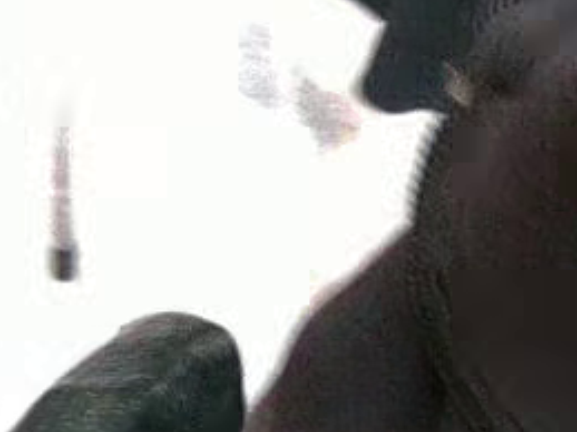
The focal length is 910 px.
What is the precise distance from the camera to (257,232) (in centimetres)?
89.4

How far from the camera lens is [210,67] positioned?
97.9 cm

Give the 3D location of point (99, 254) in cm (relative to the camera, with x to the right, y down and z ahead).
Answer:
(-16.9, 3.8, 87.4)

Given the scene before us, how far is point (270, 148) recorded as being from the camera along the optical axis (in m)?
0.938

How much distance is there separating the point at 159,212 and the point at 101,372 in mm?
820

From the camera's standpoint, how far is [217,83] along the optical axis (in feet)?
3.183

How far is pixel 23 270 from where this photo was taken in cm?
86.4

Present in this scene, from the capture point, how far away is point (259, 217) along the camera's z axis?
2.958 feet

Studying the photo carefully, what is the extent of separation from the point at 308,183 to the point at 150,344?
83.2 centimetres

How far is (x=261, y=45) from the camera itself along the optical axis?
39.28 inches

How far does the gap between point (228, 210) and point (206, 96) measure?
0.432 feet

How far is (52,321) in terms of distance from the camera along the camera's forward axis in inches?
33.19

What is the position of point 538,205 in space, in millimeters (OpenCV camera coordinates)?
(20, -1, 72)

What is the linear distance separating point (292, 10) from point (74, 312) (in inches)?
16.03

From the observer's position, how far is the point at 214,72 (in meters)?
0.976

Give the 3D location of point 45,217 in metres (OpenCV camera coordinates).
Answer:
(-0.218, 0.004, 0.890)
